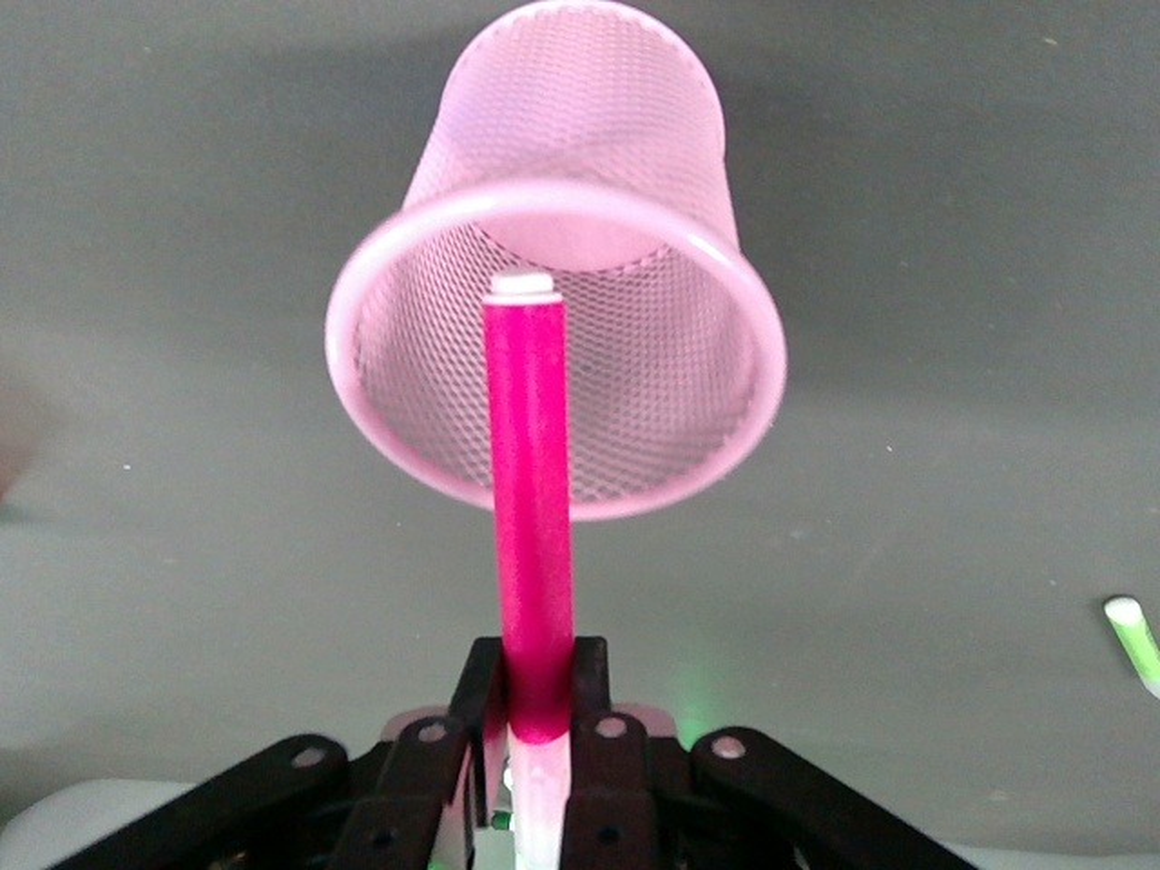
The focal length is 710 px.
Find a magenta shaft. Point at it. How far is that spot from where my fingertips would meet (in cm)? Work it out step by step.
Where the fingertips would meet: at (541, 708), depth ~ 16.4 cm
Magenta shaft: at (521, 334), depth ~ 11.7 cm
Forward = object depth - fingertip depth = 11.7 - 16.4 = -4.7 cm
Right of the fingertips ~ 0.0 cm
Down from the fingertips ~ -8.0 cm
Distance = sqrt(forward**2 + right**2 + down**2) = sqrt((-4.7)**2 + 0.0**2 + (-8.0)**2) = 9.3 cm
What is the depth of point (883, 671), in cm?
46.3
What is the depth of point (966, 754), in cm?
58.0
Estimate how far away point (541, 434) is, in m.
0.124
